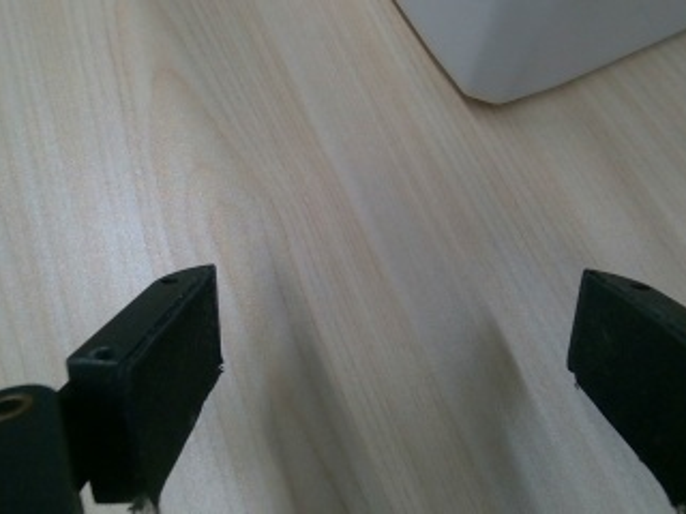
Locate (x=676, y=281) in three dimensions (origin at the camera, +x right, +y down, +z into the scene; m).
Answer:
(0.091, 0.007, 0.125)

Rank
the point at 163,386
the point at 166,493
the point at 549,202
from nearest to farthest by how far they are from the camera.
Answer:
the point at 163,386 < the point at 166,493 < the point at 549,202

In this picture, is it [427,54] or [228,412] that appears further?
[427,54]

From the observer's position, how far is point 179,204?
0.134 meters

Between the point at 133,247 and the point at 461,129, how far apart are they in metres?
0.101

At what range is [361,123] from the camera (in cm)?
14.1

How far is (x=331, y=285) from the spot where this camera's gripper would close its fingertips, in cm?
1.9

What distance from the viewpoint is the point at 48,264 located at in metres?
0.128

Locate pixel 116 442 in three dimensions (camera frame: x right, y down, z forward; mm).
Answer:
(-30, 25, 62)

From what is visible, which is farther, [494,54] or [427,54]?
[427,54]

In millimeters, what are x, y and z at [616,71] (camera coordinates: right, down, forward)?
(87, -59, 146)

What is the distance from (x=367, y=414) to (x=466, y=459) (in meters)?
0.026

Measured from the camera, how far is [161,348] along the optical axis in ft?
0.227

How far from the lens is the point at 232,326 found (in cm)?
12.3

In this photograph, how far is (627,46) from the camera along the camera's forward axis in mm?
133

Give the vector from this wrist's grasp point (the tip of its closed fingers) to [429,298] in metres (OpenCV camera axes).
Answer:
(0.013, 0.005, 0.013)

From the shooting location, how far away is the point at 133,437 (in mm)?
62

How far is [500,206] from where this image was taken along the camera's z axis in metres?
0.132

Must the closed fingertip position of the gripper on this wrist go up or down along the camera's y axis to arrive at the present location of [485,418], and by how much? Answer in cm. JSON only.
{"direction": "down", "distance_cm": 3.4}

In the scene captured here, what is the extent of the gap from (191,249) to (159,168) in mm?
28

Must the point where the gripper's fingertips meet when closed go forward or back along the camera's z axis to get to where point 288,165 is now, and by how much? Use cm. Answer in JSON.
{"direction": "forward", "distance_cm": 2.5}

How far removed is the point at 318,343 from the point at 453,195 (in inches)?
2.23

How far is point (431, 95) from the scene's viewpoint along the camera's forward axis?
0.144 meters

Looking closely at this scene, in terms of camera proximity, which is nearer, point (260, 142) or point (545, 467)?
point (545, 467)

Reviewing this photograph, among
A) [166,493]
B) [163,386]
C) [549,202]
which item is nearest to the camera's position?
[163,386]

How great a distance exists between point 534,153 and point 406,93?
0.141 feet
